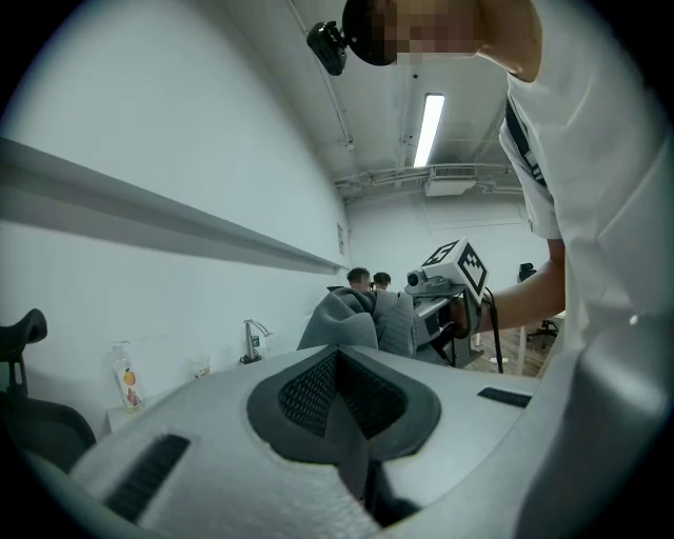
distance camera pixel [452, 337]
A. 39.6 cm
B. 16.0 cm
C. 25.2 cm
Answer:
B
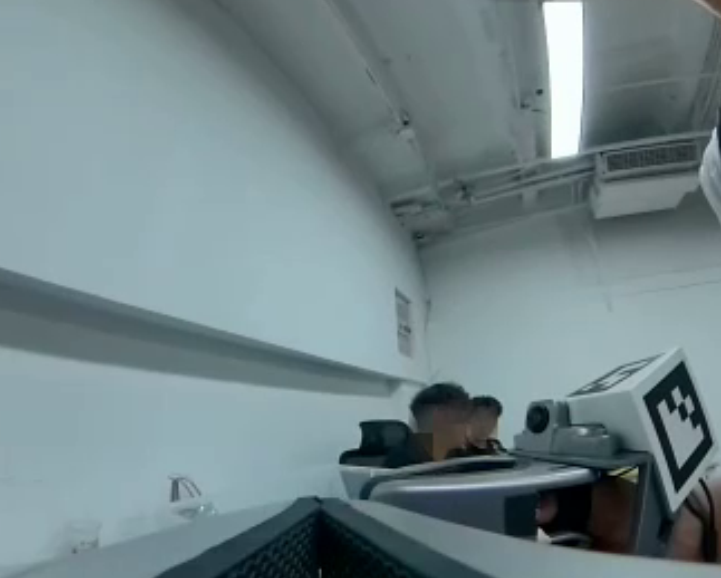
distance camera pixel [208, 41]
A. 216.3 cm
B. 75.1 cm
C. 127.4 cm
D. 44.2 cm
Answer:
C
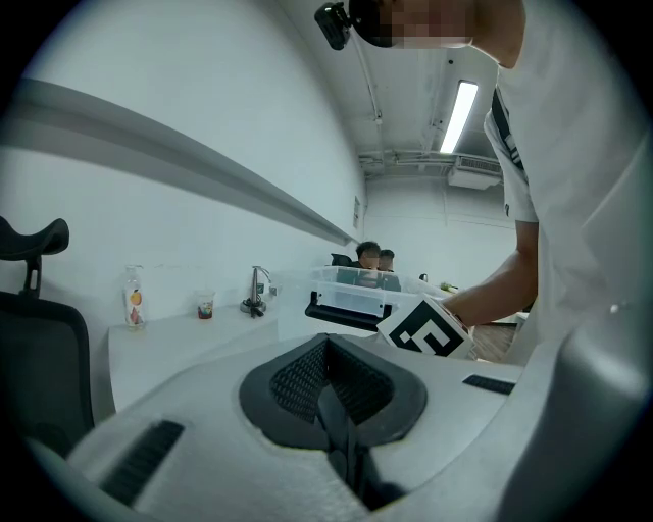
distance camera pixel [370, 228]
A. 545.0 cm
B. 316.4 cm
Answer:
B
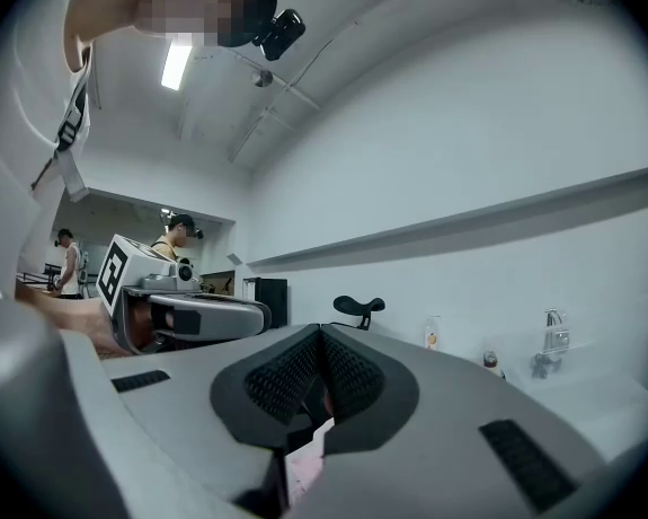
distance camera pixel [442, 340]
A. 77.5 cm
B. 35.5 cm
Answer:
A
